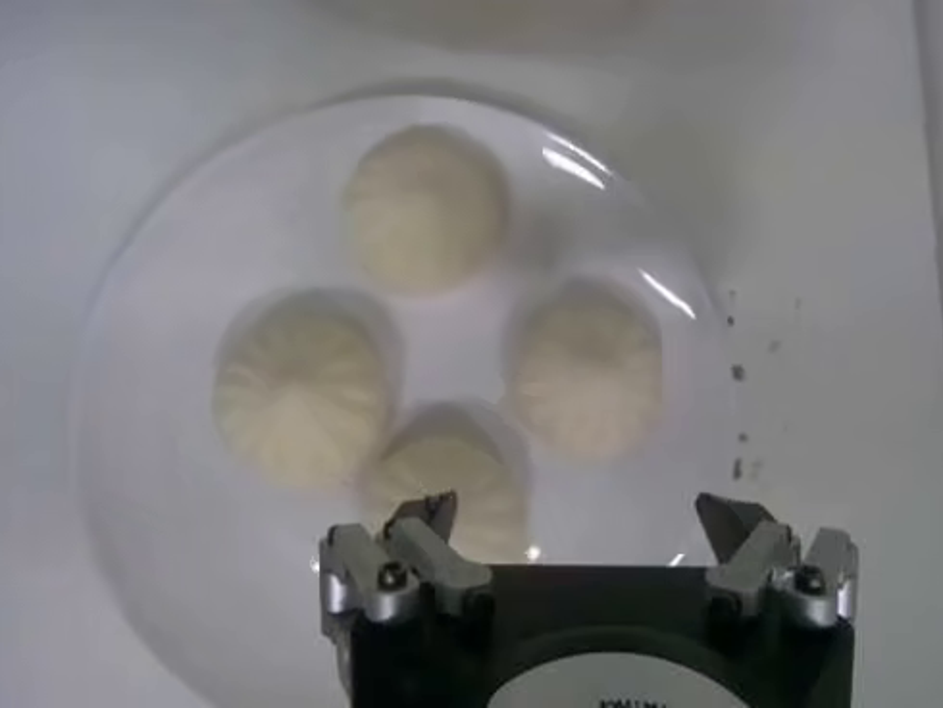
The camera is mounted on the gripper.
**Let's figure out how wide the baozi located at (x=586, y=372) is. Reply in plain English.**
It's about 8.4 centimeters across.

**Could you work out the distance between the baozi located at (x=586, y=372) and the plate located at (x=168, y=510)? Reply in plain English.**
Around 21.2 centimeters, point to point.

